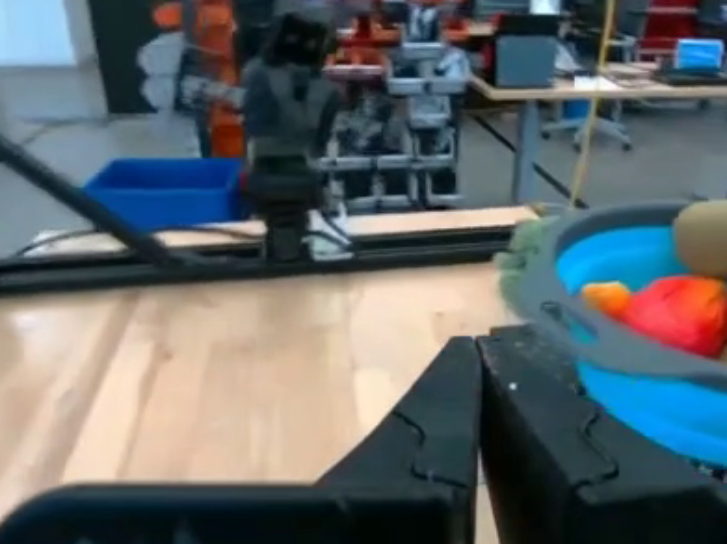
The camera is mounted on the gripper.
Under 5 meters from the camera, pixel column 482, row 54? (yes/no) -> Yes
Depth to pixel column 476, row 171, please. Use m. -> Depth: 3.62 meters.
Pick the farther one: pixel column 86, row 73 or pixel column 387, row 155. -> I think pixel column 86, row 73.
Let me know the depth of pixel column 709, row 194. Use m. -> 3.20 meters, roughly.
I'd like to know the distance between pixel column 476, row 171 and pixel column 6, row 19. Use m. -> approx 3.87 meters
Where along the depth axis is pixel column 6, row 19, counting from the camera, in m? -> The camera is 4.78 meters from pixel column 6, row 19.
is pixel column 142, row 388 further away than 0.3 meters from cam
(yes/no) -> Yes
